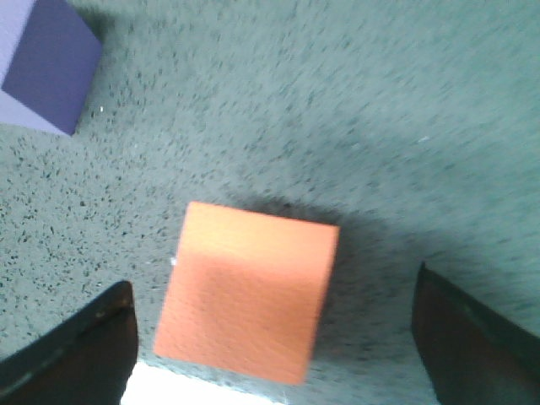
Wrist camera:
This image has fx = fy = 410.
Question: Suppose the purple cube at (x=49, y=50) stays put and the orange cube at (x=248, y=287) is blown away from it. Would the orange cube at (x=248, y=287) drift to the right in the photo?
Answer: yes

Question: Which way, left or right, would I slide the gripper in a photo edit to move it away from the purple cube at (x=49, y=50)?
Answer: right

